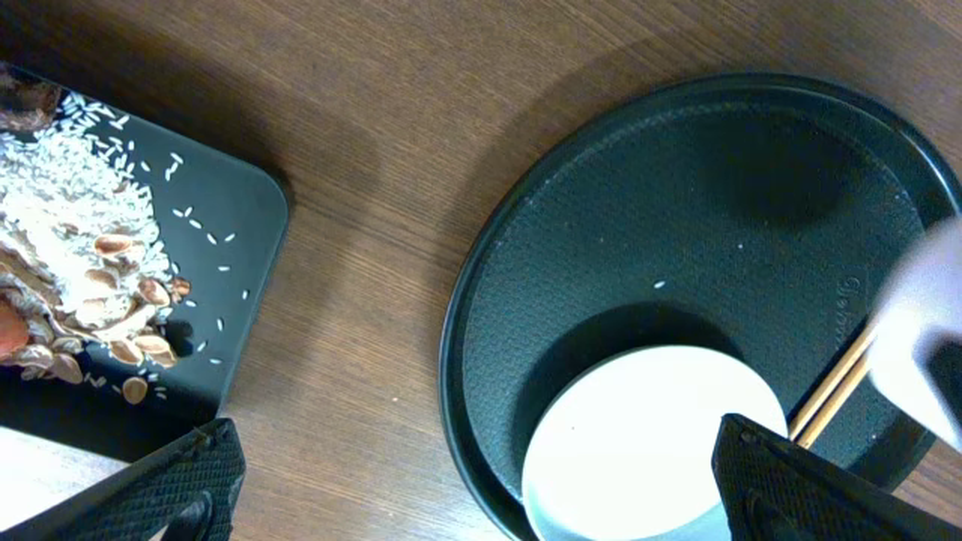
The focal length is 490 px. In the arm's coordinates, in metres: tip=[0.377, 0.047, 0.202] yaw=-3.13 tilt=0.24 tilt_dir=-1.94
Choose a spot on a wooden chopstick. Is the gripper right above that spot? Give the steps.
Wooden chopstick: at (850, 370)
Going straight down, the gripper lands at: (450, 245)
Error right in the image ≈ 0.287 m
Error up in the image ≈ -0.092 m
Image right, in the arm's axes = (cos(yaw), sin(yaw)) = (cos(-3.13), sin(-3.13)) = (-1.000, -0.012)
Image up, in the arm's axes = (-sin(yaw), cos(yaw)) = (0.012, -1.000)
Move = error right × image right + error up × image up = 0.287 × (-1.000, -0.012) + (-0.092) × (0.012, -1.000) = (-0.288, 0.089) m
Goal = tip + move = (0.377, 0.047) + (-0.288, 0.089) = (0.089, 0.136) m
Distance to move = √((-0.288)² + 0.089²) = 0.301 m
Lined up (within 0.02 m)? 0.301 ≥ 0.02, so no
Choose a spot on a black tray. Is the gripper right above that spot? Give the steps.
Black tray: at (749, 188)
Going straight down, the gripper lands at: (450, 245)
Error right in the image ≈ 0.189 m
Error up in the image ≈ 0.037 m
Image right, in the arm's axes = (cos(yaw), sin(yaw)) = (cos(-3.13), sin(-3.13)) = (-1.000, -0.012)
Image up, in the arm's axes = (-sin(yaw), cos(yaw)) = (0.012, -1.000)
Move = error right × image right + error up × image up = 0.189 × (-1.000, -0.012) + 0.037 × (0.012, -1.000) = (-0.189, -0.039) m
Goal = tip + move = (0.377, 0.047) + (-0.189, -0.039) = (0.188, 0.008) m
Distance to move = √((-0.189)² + (-0.039)²) = 0.193 m
Lined up (within 0.02 m)? 0.193 ≥ 0.02, so no
